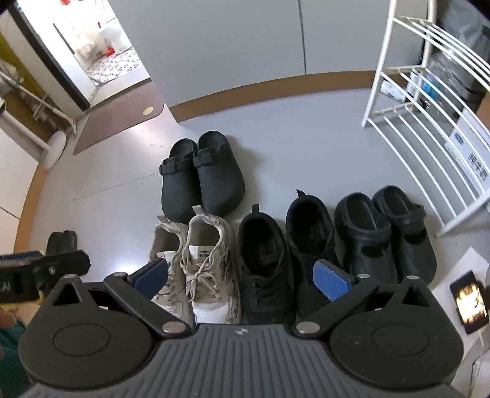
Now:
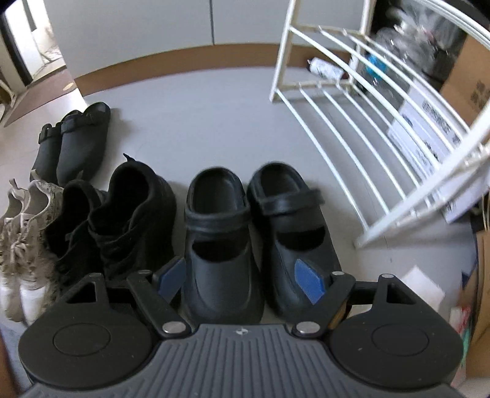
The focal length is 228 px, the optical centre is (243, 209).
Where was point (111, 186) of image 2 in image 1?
[290, 216]
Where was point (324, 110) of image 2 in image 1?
[400, 129]
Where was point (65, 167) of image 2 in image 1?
[216, 199]
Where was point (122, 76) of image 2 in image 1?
[220, 103]
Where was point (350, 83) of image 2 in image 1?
[413, 103]
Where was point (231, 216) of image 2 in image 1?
[385, 230]
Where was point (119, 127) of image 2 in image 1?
[244, 156]
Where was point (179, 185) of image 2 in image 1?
hidden
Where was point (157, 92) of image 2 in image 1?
[264, 119]
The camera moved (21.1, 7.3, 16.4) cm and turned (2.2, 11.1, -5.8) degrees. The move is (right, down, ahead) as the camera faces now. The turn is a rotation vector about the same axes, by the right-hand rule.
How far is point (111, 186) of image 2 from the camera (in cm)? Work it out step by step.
Match in image 1: (290, 216)
Lens distortion: too large to triangulate
Depth by eye ≈ 31.5 cm
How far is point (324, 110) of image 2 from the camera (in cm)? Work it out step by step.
Match in image 1: (400, 129)
Lens distortion: too large to triangulate
Depth by eye ≈ 53.4 cm
